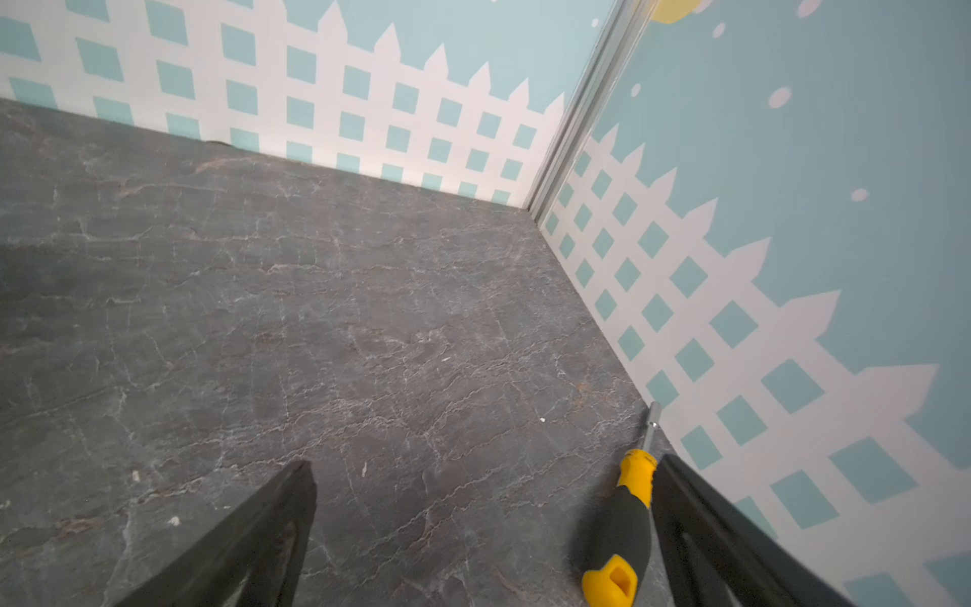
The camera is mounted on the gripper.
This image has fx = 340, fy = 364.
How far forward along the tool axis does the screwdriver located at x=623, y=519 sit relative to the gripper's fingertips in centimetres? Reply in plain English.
About 7.2 cm along the axis.
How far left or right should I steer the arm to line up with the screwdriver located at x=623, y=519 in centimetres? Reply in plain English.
9.2 cm right, more or less.
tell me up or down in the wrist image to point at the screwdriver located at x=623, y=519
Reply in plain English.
Down, toward the screwdriver located at x=623, y=519.
